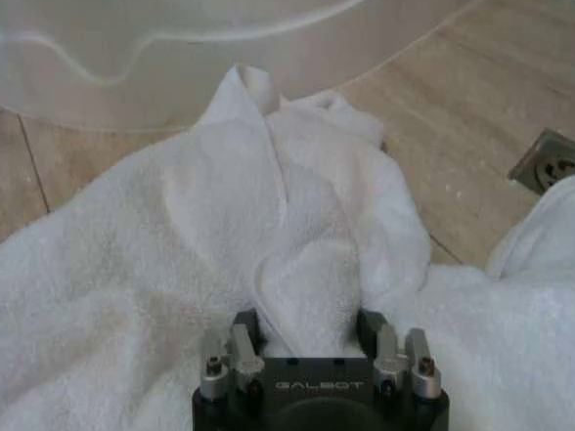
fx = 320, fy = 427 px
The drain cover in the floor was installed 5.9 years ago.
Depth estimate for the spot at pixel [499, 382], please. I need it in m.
Roughly 0.153 m
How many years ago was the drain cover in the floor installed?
The drain cover was installed 5.9 years ago.
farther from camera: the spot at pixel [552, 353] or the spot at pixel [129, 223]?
The spot at pixel [129, 223]
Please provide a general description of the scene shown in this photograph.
A black gripper with metal linkages is positioned over a bunched white fabric that resembles terry cloth. The fabric lies on a light brown floor, with a pale, translucent curved surface behind it. A metal drain cover is visible in the floor at the right.
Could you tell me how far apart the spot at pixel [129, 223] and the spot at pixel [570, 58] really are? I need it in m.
Roughly 0.624 m
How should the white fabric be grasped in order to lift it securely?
Pinch a thick fold firmly.
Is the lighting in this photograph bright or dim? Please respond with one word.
Dim
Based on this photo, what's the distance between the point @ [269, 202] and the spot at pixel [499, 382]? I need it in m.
Roughly 0.159 m
